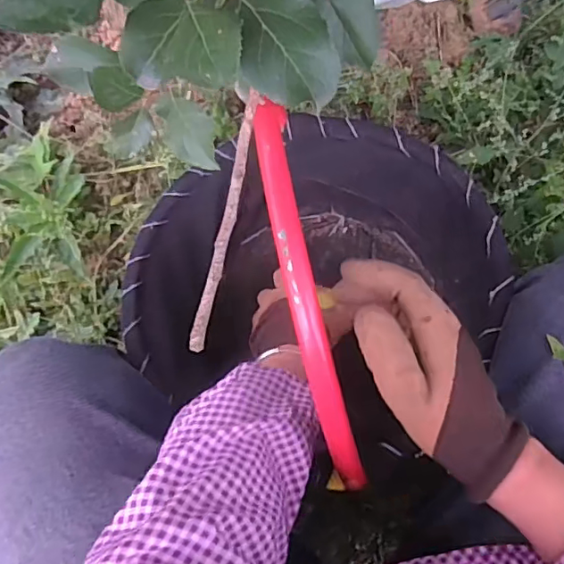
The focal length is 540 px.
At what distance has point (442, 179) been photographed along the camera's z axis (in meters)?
0.562

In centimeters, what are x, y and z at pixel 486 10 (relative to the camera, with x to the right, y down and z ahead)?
(32.3, -42.9, 77.5)

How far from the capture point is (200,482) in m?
0.361

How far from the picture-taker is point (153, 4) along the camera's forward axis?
0.841ft

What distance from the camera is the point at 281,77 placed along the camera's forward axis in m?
0.226

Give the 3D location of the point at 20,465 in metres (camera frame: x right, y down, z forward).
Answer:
(-0.189, 0.131, 0.438)

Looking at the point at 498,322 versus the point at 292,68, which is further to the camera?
the point at 498,322

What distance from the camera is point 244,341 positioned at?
0.653m

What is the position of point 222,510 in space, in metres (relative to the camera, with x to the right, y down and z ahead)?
(-0.034, 0.136, 0.349)

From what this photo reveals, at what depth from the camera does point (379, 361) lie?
34.3 centimetres

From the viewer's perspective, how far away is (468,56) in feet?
2.565

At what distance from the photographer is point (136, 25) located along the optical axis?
253 mm

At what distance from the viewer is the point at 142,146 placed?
578mm

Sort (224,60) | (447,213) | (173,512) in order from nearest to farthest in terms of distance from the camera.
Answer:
(224,60) → (173,512) → (447,213)

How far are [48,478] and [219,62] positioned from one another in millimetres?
349

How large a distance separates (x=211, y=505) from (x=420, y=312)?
175 mm

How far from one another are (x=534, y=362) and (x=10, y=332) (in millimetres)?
633

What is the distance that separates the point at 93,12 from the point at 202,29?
0.044m

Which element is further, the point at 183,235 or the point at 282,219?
the point at 183,235

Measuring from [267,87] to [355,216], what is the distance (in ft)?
1.726

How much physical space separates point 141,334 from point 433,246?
1.120 ft

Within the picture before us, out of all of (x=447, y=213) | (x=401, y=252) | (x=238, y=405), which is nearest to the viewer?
(x=238, y=405)

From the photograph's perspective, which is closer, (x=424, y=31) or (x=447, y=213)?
(x=447, y=213)
